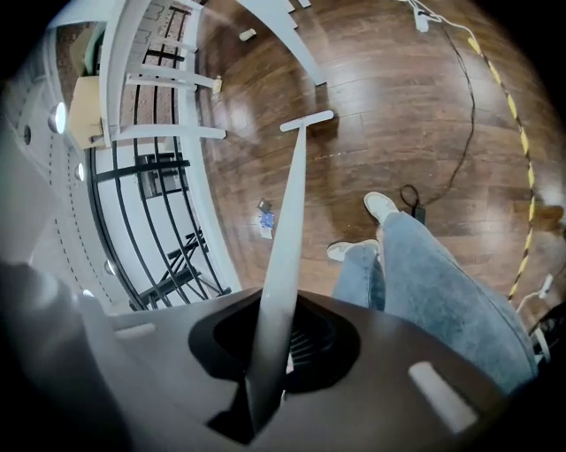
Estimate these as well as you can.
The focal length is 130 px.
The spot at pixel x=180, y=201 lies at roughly 4942 mm from the camera.
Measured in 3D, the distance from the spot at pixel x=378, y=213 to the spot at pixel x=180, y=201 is 6540 mm.
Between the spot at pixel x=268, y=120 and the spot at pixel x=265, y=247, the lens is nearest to the spot at pixel x=268, y=120.
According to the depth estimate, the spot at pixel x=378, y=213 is 481 mm from the camera.
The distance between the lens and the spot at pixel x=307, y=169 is 644 mm.
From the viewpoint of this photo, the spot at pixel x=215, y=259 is 1368 mm away.
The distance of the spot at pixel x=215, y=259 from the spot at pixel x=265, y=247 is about 752 mm.
